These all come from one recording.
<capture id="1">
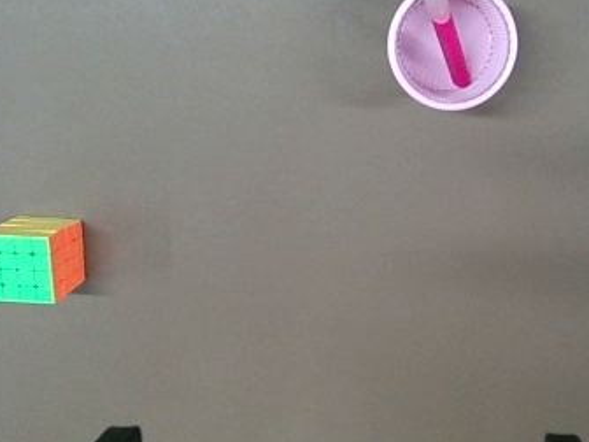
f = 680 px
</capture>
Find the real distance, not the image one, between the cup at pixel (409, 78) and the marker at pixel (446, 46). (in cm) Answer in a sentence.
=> As the crow flies, the cup at pixel (409, 78) to the marker at pixel (446, 46) is 3.6 cm.
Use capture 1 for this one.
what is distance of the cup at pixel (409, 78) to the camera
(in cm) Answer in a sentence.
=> The distance between the lens and the cup at pixel (409, 78) is 50.5 cm.
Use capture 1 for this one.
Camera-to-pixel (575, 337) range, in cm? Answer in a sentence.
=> The picture puts pixel (575, 337) at a depth of 59.8 cm.
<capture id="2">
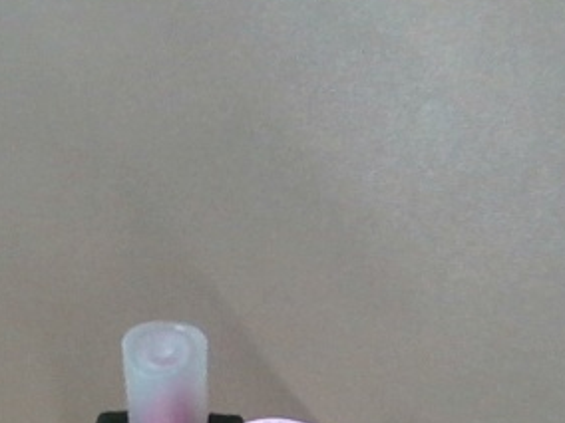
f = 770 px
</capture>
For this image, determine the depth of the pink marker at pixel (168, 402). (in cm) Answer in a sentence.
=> Looking through the camera, the pink marker at pixel (168, 402) is about 13.5 cm away.
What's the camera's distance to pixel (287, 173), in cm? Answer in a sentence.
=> The distance from the camera to pixel (287, 173) is 30.0 cm.
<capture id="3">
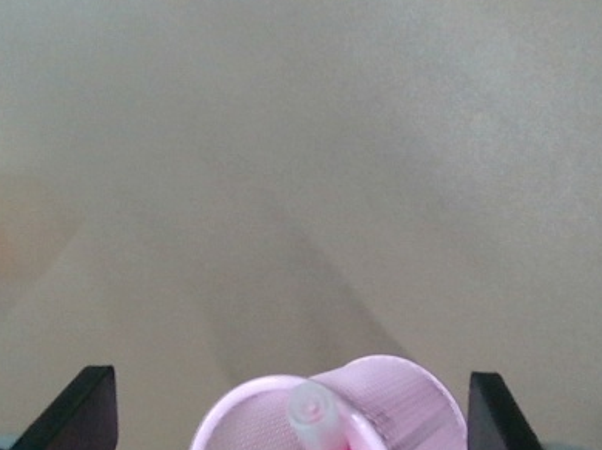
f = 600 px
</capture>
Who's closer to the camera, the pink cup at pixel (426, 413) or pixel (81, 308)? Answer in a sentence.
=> Of pixel (81, 308) and the pink cup at pixel (426, 413), the one nearer the lens is the pink cup at pixel (426, 413).
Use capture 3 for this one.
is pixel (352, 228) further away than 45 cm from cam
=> no
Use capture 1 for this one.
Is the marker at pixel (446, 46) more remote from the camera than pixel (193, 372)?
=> no
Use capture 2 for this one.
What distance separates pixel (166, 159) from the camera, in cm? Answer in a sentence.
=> The camera depth at pixel (166, 159) is 32.1 cm.
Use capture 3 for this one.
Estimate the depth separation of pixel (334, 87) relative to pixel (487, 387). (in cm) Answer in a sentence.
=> Depth-wise, pixel (334, 87) exceeds pixel (487, 387) by 18.6 cm.
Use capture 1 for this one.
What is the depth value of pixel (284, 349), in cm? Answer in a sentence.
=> Pixel (284, 349) sits 64.7 cm from the camera.
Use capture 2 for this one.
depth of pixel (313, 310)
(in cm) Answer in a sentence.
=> Pixel (313, 310) sits 28.9 cm from the camera.
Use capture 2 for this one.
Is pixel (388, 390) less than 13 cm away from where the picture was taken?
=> no
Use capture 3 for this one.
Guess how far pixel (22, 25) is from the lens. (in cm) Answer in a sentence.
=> Looking through the camera, pixel (22, 25) is about 46.6 cm away.
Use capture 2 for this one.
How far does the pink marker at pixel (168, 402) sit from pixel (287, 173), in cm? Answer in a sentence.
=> A straight line from pixel (287, 173) to the pink marker at pixel (168, 402) would be 17.3 cm long.
